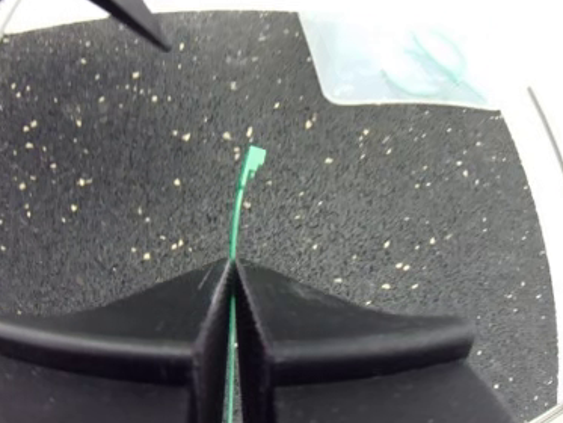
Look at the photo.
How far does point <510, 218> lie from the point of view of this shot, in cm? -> 28.4
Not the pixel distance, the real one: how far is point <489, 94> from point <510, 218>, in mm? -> 149
